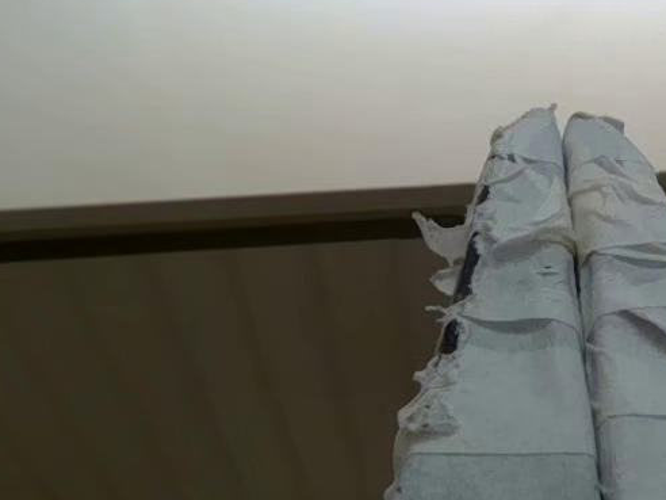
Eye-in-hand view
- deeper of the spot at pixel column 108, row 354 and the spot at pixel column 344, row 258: the spot at pixel column 108, row 354
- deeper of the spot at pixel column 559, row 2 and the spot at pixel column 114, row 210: the spot at pixel column 559, row 2
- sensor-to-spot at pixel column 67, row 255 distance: 51.7 centimeters
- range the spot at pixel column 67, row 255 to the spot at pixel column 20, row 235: 2.9 centimeters
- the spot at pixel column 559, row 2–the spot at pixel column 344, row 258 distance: 23.7 centimeters
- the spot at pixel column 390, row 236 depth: 49.0 centimeters
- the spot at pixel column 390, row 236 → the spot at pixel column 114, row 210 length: 14.5 centimeters
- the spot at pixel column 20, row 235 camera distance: 52.4 centimeters
